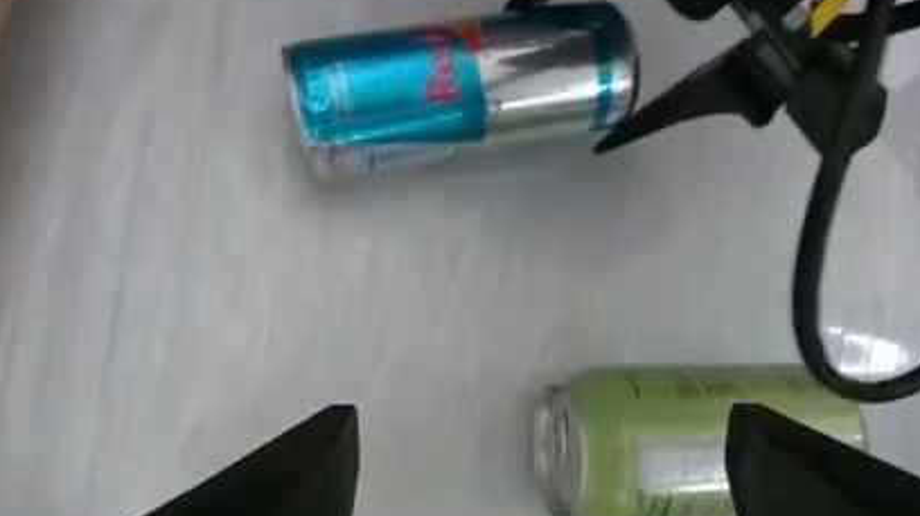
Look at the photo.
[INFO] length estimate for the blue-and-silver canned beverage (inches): 5.2
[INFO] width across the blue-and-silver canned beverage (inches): 1.8
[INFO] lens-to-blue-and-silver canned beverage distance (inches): 10.4
